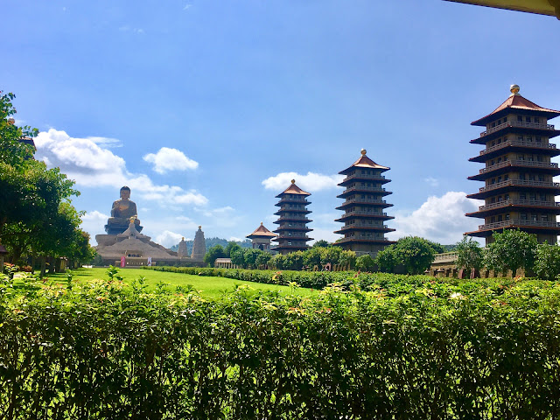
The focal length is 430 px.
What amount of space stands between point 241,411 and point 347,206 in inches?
2520

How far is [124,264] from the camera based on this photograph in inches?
2611

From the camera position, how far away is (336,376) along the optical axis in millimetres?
3529

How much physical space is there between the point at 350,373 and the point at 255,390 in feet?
2.67

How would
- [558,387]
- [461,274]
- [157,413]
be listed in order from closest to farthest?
[157,413] < [558,387] < [461,274]

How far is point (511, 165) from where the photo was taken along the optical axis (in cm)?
4144

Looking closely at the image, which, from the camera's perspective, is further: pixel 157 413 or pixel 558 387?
pixel 558 387

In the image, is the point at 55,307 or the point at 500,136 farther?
the point at 500,136

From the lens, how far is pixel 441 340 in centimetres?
382

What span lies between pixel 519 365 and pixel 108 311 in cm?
367

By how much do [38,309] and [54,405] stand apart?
0.88 m

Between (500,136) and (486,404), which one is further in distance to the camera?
(500,136)

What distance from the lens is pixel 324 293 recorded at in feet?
13.7

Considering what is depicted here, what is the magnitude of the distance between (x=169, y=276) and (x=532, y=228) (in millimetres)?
33855

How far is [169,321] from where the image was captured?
3.57 metres

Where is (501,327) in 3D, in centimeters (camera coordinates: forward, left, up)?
(393, -203, -108)

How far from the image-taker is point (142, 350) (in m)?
3.50

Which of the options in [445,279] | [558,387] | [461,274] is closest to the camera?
[558,387]

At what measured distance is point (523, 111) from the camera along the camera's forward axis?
44156 millimetres

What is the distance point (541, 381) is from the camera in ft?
13.1

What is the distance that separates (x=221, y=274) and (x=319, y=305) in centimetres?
4286

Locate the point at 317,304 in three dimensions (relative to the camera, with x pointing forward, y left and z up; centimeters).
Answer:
(393, -34, -87)

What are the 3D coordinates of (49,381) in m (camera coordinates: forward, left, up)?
(3.57, 1.92, -1.43)
